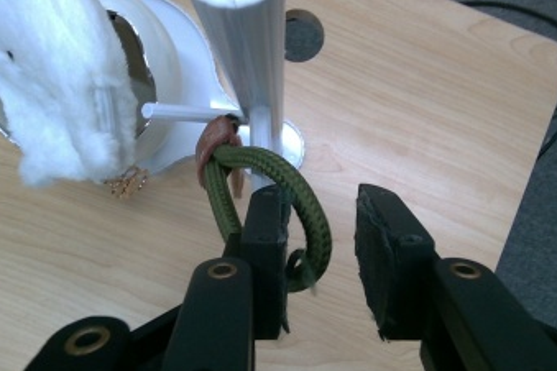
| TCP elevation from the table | 21.3 centimetres |
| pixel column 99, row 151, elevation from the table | 13.6 centimetres |
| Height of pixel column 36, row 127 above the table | 8.6 centimetres |
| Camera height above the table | 32.5 centimetres |
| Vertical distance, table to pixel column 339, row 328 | 0.0 centimetres |
